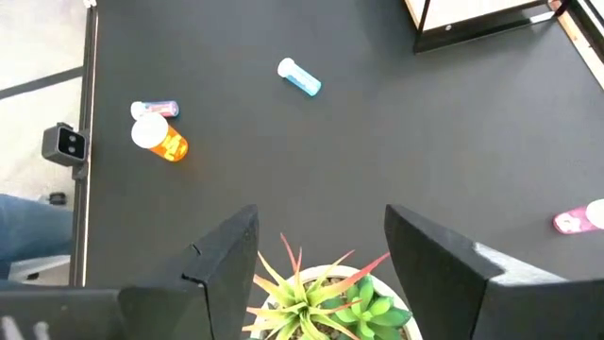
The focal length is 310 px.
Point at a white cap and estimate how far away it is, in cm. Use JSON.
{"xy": [149, 128], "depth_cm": 39.0}
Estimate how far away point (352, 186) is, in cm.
39.1
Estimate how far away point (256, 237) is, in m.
0.097
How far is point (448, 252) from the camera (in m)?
0.069
